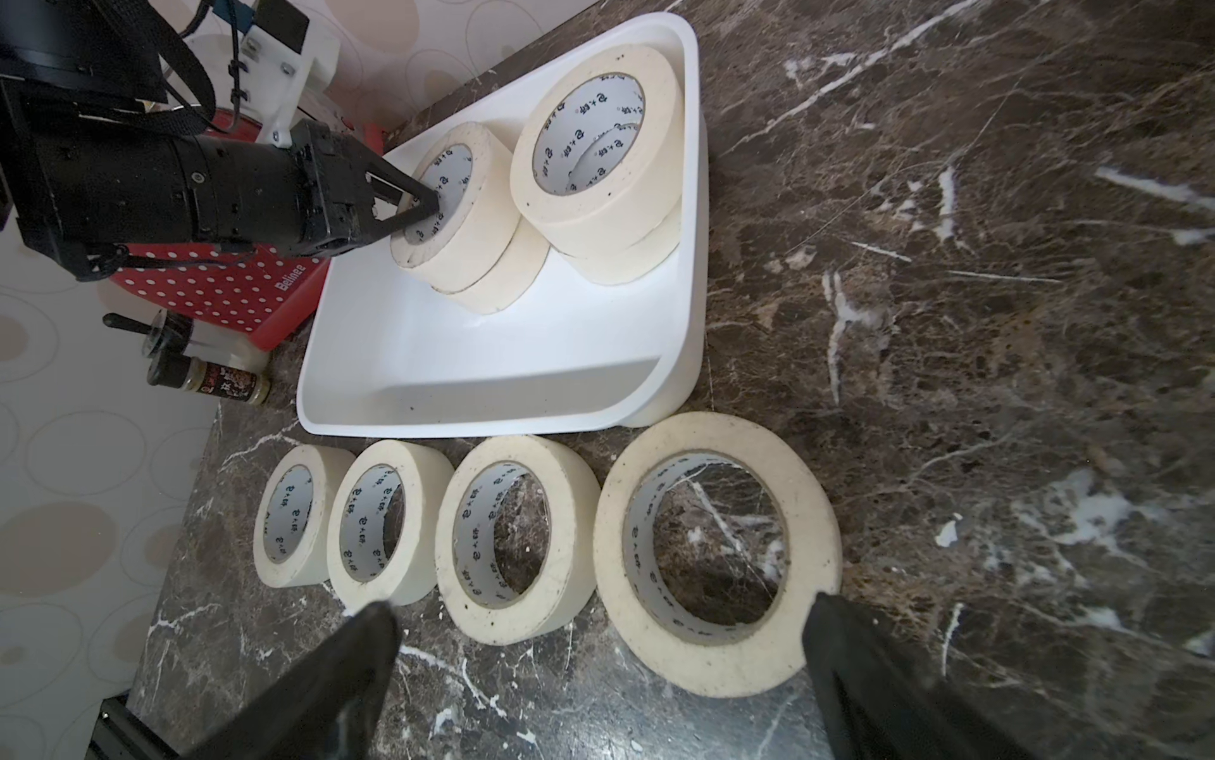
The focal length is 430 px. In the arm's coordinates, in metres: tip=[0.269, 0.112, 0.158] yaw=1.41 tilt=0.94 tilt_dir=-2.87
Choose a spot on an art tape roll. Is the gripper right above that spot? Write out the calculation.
Art tape roll: pixel (719, 660)
Where the gripper would land: (752, 583)
Gap right in the image ≈ -0.009 m
Gap up in the image ≈ -0.027 m
Image right, in the arm's axes = (cos(yaw), sin(yaw)) = (cos(1.41), sin(1.41)) = (0.160, 0.987)
Image up, in the arm's axes = (-sin(yaw), cos(yaw)) = (-0.987, 0.160)
Move = gap right × image right + gap up × image up = -0.009 × (0.160, 0.987) + (-0.027) × (-0.987, 0.160) = (0.025, -0.013) m
Goal = tip + move = (0.269, 0.112) + (0.025, -0.013) = (0.294, 0.099) m
Length of the move = √(0.025² + (-0.013)²) = 0.028 m
Lined up (within 0.02 m)? 0.028 ≥ 0.02, so no
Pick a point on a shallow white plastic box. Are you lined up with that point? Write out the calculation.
Shallow white plastic box: pixel (588, 357)
Where the gripper would land: (752, 583)
Gap right in the image ≈ -0.098 m
Gap up in the image ≈ 0.134 m
Image right, in the arm's axes = (cos(yaw), sin(yaw)) = (cos(1.41), sin(1.41)) = (0.160, 0.987)
Image up, in the arm's axes = (-sin(yaw), cos(yaw)) = (-0.987, 0.160)
Move = gap right × image right + gap up × image up = -0.098 × (0.160, 0.987) + 0.134 × (-0.987, 0.160) = (-0.148, -0.075) m
Goal = tip + move = (0.269, 0.112) + (-0.148, -0.075) = (0.121, 0.037) m
Length of the move = √((-0.148)² + (-0.075)²) = 0.166 m
Lined up (within 0.02 m)? 0.166 ≥ 0.02, so no
